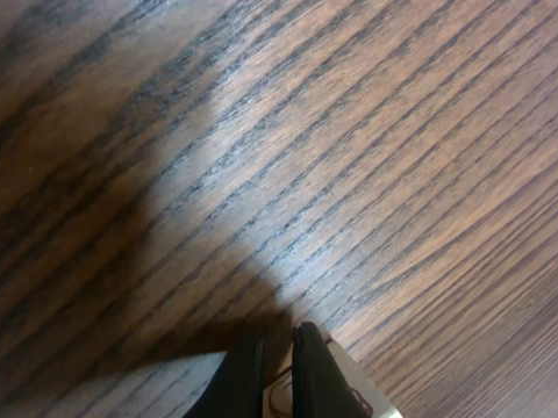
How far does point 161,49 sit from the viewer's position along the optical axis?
0.232 feet

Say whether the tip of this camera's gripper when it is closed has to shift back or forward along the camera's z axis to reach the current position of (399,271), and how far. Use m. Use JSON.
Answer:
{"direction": "forward", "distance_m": 0.020}

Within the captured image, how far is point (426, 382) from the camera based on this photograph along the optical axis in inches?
5.52

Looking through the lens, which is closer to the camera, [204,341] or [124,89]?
[124,89]

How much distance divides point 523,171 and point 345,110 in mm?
74

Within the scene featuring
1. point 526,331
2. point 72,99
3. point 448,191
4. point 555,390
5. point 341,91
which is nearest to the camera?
point 72,99

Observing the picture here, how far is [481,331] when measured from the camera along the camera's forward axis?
0.14 m

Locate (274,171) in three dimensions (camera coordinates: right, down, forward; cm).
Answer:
(-0.1, -0.9, 8.8)

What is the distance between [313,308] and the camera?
0.11 m

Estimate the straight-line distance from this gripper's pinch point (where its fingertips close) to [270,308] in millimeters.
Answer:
9

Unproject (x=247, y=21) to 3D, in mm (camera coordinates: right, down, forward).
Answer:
(-6, -38, 75)

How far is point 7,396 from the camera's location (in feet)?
0.26

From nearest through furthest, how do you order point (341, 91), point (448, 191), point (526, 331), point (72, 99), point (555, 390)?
point (72, 99) < point (341, 91) < point (448, 191) < point (526, 331) < point (555, 390)

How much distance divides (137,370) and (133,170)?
49 mm

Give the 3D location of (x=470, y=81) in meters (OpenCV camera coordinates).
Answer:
(0.052, -0.035, 0.104)

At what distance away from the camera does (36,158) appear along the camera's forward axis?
0.07 m

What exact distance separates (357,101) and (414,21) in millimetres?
24

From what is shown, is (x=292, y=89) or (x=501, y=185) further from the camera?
(x=501, y=185)

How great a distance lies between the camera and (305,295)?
103mm

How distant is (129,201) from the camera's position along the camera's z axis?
77 mm

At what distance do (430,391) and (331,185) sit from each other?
0.328 ft

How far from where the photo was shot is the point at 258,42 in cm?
7.7

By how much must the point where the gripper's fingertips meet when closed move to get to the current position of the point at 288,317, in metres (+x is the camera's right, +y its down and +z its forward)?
(0.005, -0.004, 0.008)

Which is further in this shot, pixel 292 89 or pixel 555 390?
pixel 555 390

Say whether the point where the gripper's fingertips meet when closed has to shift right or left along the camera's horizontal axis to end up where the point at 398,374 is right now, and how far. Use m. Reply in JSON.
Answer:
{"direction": "right", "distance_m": 0.044}

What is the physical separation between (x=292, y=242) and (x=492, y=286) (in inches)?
3.46

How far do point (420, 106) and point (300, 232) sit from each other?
0.05m
